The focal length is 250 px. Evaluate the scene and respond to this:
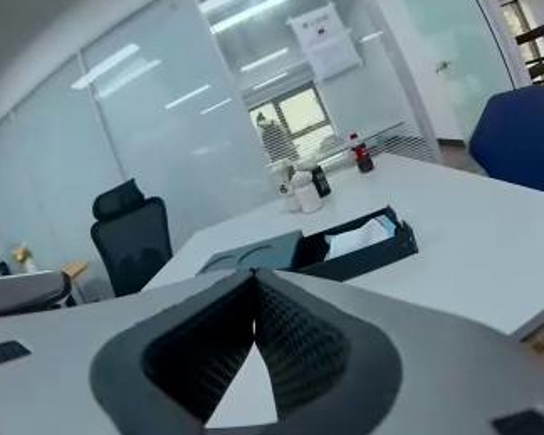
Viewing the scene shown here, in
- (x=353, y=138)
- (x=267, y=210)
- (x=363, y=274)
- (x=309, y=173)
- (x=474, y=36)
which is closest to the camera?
(x=363, y=274)

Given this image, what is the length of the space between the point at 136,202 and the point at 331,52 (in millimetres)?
1540

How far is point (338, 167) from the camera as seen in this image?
1625 mm

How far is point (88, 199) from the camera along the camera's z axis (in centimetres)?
183.9

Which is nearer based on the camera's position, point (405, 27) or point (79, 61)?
point (405, 27)

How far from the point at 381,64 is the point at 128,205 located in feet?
6.056

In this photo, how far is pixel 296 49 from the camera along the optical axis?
4.639 feet

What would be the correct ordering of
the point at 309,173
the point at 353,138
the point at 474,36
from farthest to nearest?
the point at 474,36
the point at 353,138
the point at 309,173

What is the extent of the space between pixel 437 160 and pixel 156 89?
2.065m

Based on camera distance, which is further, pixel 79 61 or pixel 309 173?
pixel 79 61

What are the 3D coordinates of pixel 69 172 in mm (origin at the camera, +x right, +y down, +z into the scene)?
(-1722, -291, 1783)

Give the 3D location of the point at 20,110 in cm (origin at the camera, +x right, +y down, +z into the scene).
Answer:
(-242.7, -85.8, 163.8)

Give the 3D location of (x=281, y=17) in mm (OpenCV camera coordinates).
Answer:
(82, -1320, 1348)

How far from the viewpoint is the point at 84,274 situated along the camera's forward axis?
208.0 centimetres

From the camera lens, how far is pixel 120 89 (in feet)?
5.103

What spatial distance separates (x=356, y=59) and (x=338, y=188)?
3.494ft

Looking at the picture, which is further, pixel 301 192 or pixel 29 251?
pixel 29 251

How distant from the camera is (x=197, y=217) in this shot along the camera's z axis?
5.986 ft

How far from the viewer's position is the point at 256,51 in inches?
56.39

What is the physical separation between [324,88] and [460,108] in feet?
3.374

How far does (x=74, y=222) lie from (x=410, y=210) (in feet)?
8.053

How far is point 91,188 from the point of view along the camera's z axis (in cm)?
180.9

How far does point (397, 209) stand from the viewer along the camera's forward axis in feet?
1.940
